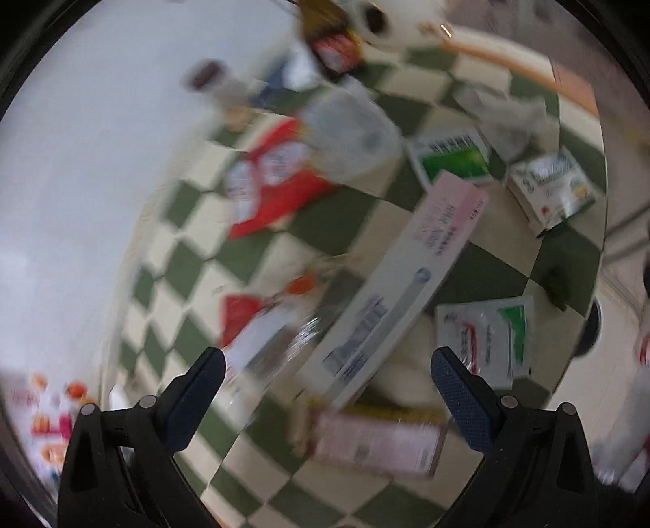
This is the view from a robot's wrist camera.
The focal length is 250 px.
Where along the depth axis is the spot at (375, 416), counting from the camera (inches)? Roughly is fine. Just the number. 7
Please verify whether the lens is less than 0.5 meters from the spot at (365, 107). yes
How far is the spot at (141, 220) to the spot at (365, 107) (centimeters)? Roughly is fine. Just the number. 38
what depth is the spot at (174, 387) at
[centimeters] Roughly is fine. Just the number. 8
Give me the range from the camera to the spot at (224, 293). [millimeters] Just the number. 270
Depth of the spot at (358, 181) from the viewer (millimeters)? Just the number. 237
